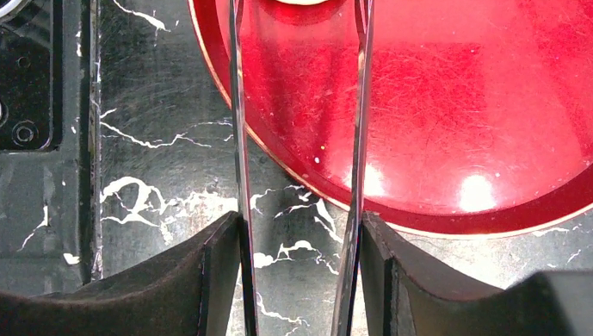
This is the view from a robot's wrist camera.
distance to the spot at pixel (431, 130) minus distance to the spot at pixel (160, 320)	145 mm
the spot at pixel (53, 332) camera distance	48 mm
the spot at pixel (564, 168) observed depth	215 mm
the spot at pixel (431, 130) ↔ the spot at pixel (53, 332) distance	206 mm
the spot at pixel (86, 260) depth from viewpoint	219 mm
